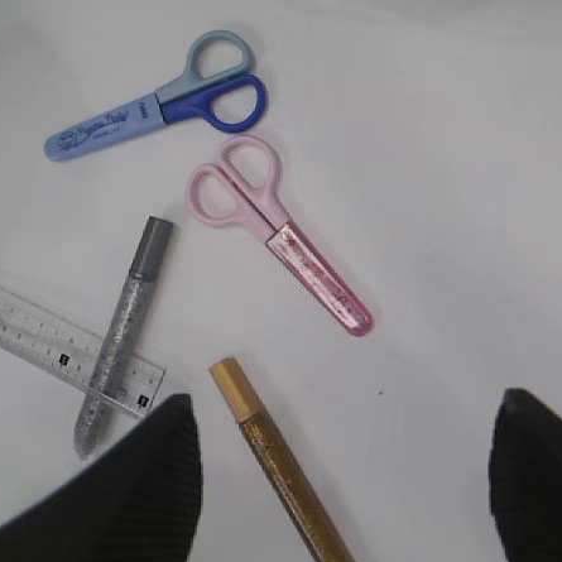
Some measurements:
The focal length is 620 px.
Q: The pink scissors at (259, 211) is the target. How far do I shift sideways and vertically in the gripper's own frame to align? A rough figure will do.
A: left 4cm, down 3cm
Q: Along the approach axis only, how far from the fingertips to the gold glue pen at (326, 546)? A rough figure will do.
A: 12cm
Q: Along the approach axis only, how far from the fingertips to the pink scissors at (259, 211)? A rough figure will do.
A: 21cm
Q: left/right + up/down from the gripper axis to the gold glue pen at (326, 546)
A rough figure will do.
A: left 1cm, down 17cm
